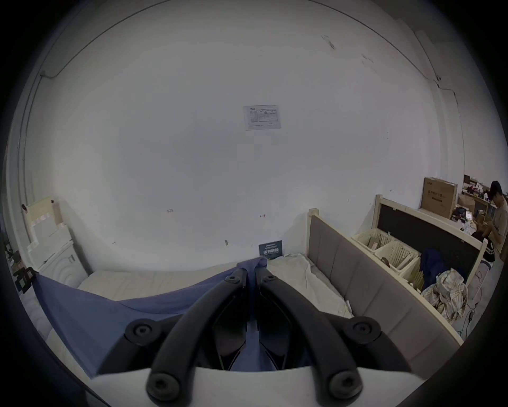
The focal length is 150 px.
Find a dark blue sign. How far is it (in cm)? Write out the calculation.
Position in the image: (270, 250)
Edges: (259, 253), (281, 248)
Size in pixels = √((281 - 259)² + (253 - 248)²) = 23 px
Real size ≈ 17.2 cm
Depth = focal length · real size / size in pixels = 150 · 17.2 / 23 = 112.2 cm
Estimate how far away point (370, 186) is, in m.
1.104
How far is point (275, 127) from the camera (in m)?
0.860
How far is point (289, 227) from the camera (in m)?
1.058
